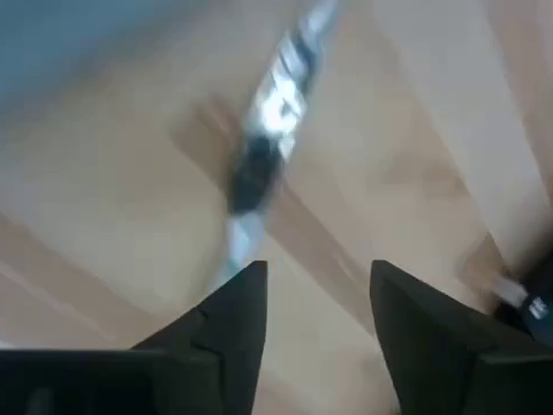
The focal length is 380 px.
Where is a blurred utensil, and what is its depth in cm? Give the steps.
Pixel: (265, 127)
Opposite edges: (243, 124), (294, 141)
Span in the image = √((294 − 243)² + (141 − 124)²) = 54 px
Real span ≈ 2.2 cm
Depth = focal length × real span / span in the image = 380 × 2.2 / 54 = 15.5 cm
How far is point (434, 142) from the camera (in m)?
0.175
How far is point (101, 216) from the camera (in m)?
0.130
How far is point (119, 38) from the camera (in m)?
0.113
